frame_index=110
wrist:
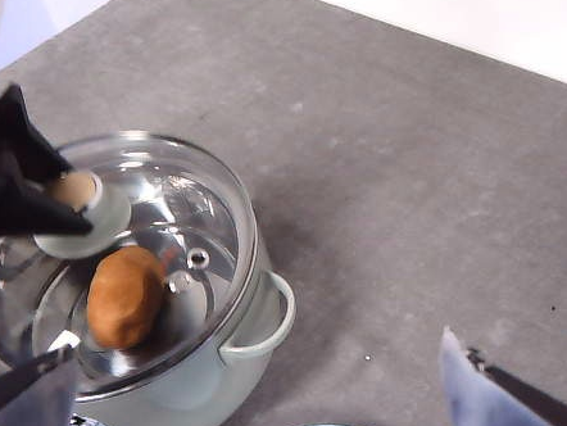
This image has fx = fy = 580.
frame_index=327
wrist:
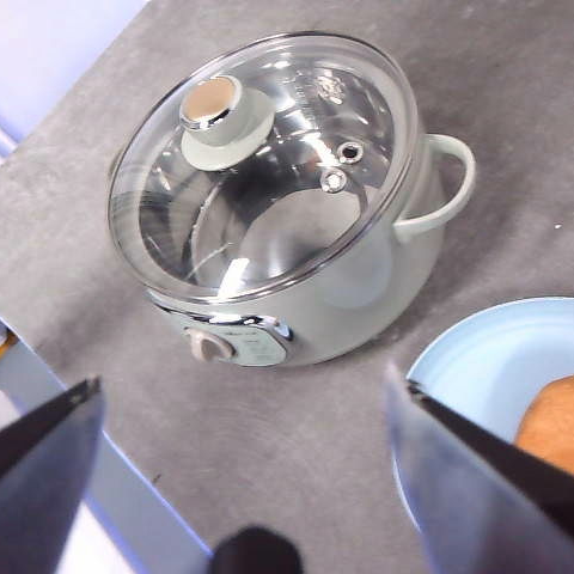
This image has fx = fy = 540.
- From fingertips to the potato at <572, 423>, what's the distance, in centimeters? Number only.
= 24.9
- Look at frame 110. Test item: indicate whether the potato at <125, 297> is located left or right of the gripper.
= left
